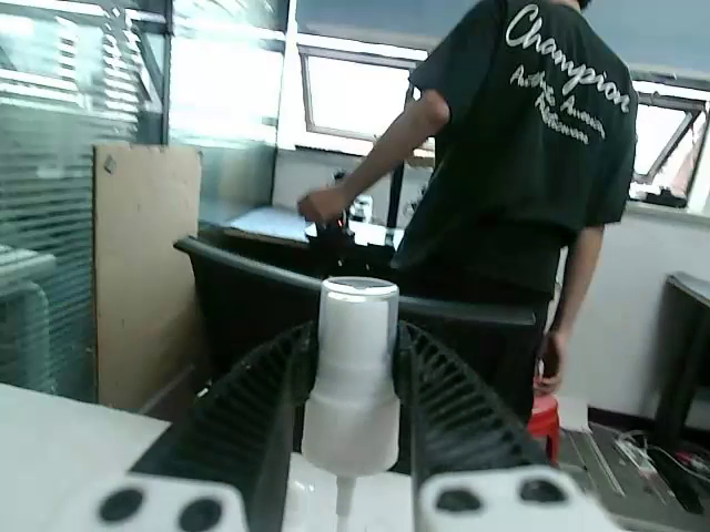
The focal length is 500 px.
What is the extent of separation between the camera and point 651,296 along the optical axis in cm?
199.0

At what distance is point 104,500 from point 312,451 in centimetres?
6.9

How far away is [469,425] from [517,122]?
842 millimetres

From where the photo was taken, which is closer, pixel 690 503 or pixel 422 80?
pixel 422 80

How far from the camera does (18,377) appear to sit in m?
0.741

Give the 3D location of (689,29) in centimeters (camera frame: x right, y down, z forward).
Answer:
(115.6, -84.3, 176.9)

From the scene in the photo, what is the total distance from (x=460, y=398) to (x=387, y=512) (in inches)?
17.01

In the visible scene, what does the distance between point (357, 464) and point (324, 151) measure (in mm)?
1987

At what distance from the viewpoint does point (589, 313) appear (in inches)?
80.51

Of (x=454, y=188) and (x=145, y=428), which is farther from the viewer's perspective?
(x=454, y=188)

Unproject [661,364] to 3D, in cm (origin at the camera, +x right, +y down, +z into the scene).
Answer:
(120.5, 39.6, 203.4)

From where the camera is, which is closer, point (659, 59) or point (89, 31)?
point (89, 31)

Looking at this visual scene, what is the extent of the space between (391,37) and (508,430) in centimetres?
206.7

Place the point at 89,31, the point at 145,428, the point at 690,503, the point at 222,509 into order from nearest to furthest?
the point at 222,509
the point at 145,428
the point at 89,31
the point at 690,503

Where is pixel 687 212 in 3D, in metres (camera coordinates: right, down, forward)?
(1.229, -0.206, 1.909)

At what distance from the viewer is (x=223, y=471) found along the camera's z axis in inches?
3.26

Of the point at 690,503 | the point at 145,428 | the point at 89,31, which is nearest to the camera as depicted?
the point at 145,428

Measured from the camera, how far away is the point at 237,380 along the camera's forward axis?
4.19 inches

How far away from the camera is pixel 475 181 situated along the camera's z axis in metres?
0.877

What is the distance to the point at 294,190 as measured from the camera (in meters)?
2.091

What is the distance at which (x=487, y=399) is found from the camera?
0.101 metres

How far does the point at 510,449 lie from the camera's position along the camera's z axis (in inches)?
3.44

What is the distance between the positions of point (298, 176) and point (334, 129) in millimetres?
244
